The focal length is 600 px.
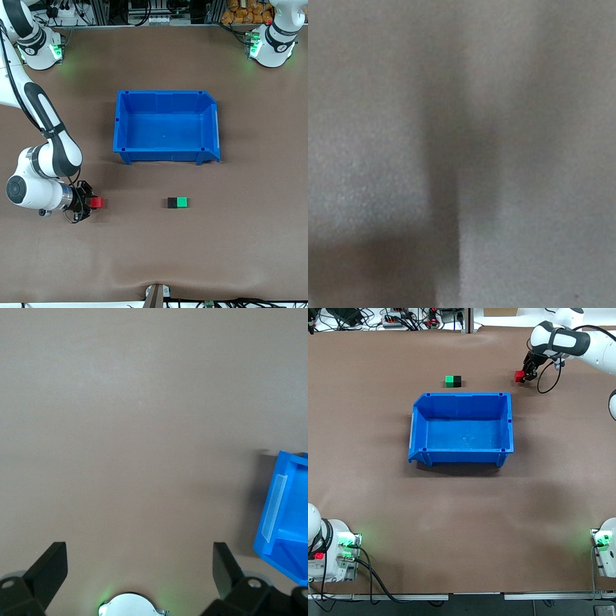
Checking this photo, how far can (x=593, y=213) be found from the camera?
175 mm

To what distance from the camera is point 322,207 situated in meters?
0.161

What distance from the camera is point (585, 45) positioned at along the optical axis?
15.7 cm

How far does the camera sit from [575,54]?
157 millimetres

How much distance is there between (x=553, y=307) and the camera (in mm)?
186

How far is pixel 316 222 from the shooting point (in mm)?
162

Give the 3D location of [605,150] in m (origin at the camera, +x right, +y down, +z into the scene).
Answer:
(0.039, -0.001, 0.169)

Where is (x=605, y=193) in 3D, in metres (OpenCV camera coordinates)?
(0.041, 0.012, 0.174)

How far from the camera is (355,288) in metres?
0.172

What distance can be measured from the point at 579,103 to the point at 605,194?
2.9cm

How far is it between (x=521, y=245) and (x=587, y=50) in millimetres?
58

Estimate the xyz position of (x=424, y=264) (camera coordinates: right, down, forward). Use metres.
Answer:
(-0.011, 0.032, 0.173)

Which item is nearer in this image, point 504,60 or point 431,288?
point 504,60

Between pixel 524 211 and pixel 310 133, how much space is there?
0.064 m

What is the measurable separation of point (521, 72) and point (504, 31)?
0.012 metres

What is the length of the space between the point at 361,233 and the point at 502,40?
0.065 metres

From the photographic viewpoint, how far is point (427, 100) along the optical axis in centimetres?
15.5

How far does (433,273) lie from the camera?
0.572ft

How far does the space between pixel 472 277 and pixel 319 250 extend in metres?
0.046
